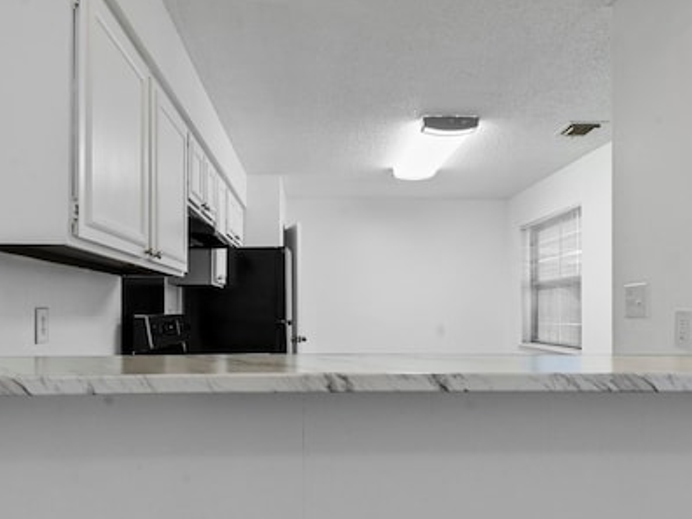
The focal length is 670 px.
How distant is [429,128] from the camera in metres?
3.89

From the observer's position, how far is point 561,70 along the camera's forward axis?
3094mm

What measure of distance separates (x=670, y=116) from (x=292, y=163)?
10.8 ft

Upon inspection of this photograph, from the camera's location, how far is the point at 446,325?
22.3ft

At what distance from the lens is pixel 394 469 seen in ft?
4.04

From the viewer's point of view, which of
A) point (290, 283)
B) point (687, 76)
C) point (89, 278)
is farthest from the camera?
point (290, 283)

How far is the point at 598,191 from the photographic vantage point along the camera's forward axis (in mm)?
4759

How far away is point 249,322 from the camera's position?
438 cm

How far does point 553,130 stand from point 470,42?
157 centimetres

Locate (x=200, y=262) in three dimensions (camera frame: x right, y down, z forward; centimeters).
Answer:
(-81, 2, 368)

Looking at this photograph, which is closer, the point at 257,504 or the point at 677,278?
the point at 257,504

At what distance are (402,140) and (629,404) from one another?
3.26 m

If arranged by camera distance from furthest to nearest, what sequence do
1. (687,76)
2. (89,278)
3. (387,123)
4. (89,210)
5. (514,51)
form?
1. (387,123)
2. (514,51)
3. (89,278)
4. (687,76)
5. (89,210)

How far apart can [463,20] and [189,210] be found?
4.35 feet

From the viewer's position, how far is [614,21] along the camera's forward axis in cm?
245

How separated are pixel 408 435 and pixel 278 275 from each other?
329 centimetres

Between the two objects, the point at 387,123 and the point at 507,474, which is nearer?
the point at 507,474

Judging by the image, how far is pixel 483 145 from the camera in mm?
4550

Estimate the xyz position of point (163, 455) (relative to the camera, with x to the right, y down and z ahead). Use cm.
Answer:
(-33, 36, 120)

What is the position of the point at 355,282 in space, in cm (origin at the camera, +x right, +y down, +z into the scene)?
(9, 24, 680)

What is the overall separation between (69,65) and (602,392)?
1266 millimetres

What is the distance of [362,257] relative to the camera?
682 cm

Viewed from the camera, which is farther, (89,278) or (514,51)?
(514,51)
